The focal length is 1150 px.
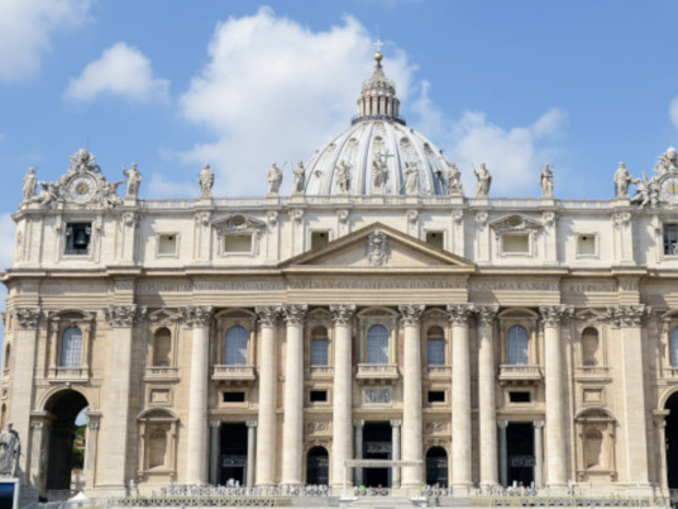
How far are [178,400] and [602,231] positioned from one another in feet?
97.4

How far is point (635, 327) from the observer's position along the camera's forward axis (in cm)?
7255

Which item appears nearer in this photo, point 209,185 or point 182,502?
point 182,502

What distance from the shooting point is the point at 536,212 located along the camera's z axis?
7517 centimetres

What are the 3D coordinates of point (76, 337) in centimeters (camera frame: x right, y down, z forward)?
(-1700, 537, 7505)

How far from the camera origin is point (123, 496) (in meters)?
69.7

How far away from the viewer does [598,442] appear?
7209 cm

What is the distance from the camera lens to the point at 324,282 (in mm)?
73345

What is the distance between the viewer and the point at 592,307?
7353 cm

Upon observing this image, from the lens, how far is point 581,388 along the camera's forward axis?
7244cm

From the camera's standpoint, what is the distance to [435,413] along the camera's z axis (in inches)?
2835

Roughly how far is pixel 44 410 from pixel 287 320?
53.5ft

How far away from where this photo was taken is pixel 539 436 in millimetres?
71867

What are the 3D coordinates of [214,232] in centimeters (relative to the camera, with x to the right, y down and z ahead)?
(-816, -145, 7557)

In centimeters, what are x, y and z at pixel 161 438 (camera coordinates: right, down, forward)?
(-1124, 1165, 7307)

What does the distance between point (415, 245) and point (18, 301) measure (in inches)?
1016

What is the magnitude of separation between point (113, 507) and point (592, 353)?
3156 cm

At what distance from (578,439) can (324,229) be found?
2107cm

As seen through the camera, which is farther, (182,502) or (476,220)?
(476,220)

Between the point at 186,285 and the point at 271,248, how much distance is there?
19.6 feet
